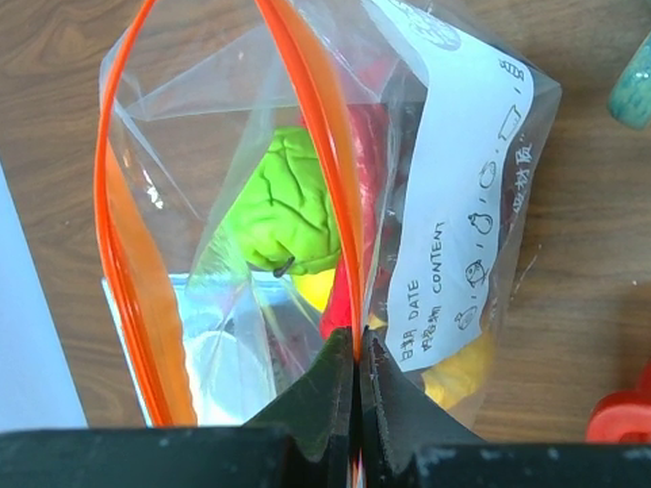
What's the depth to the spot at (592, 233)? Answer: 27.6 centimeters.
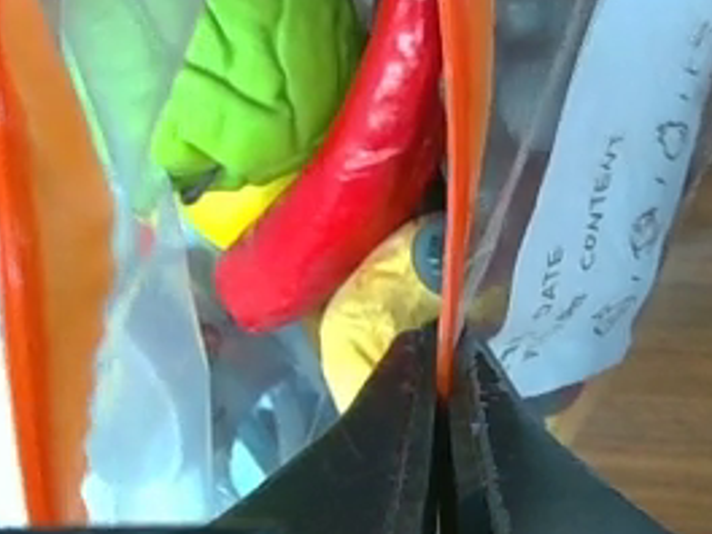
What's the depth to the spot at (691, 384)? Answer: 31.8 centimeters.
